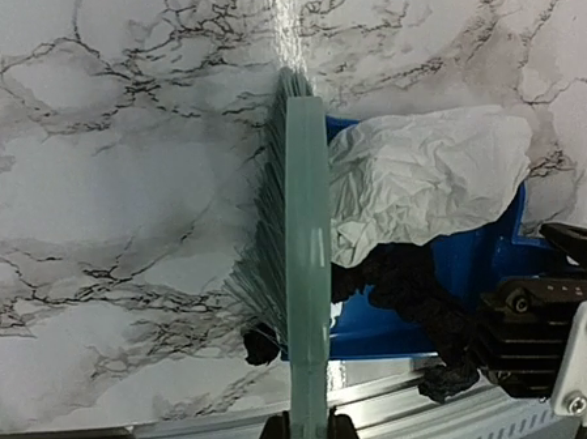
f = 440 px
Q: Taking 10 cm as the threshold, is the point at <426, 8> beyond it from the camera? Answer in JSON.
A: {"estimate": true}
Q: which one is more distant the point at <256, 420> or the point at <34, 331>
Answer in JSON.
A: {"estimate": "point at <256, 420>"}
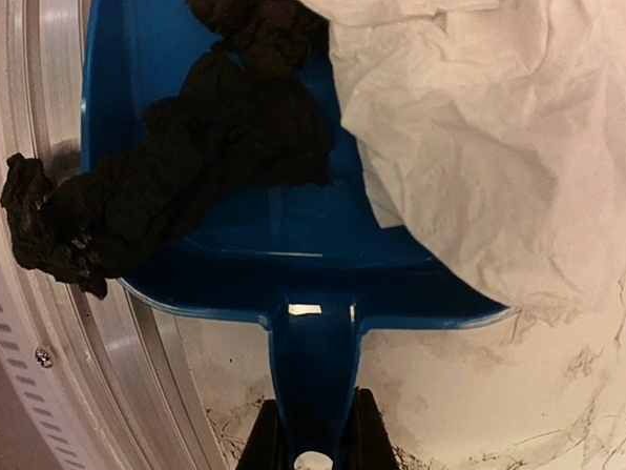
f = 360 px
Q: Taking 4 cm as the threshold, is the point at <160, 205> beyond it from the camera? Answer in JSON.
A: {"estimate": true}
Q: which one is more distant the point at <426, 171> or the point at <16, 322>
Answer in JSON.
A: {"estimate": "point at <16, 322>"}
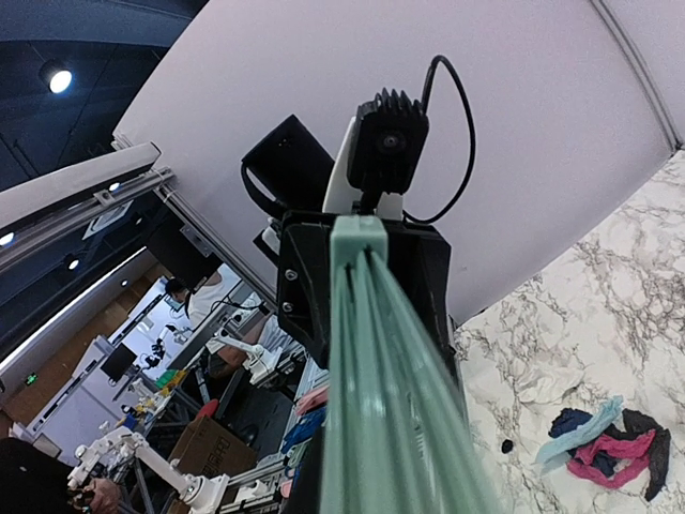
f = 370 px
Q: Taking 590 cm as the threshold, is the point at <67, 423> beyond it from the camera? Answer in JSON.
A: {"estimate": false}
